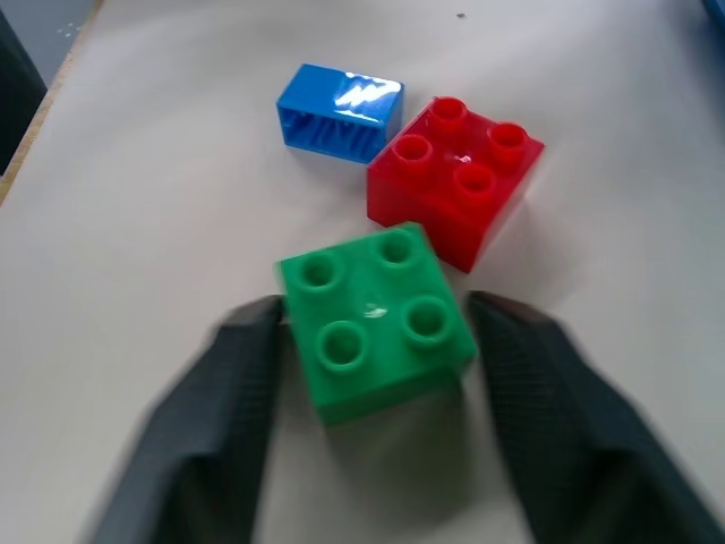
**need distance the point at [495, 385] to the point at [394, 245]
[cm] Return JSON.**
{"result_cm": 3.6}

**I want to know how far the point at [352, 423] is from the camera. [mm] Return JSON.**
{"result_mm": 95}

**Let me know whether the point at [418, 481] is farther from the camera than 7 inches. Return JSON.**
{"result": false}

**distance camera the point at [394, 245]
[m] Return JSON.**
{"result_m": 0.097}

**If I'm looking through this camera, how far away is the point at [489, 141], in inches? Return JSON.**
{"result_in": 4.2}

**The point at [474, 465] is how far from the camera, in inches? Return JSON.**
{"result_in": 3.5}

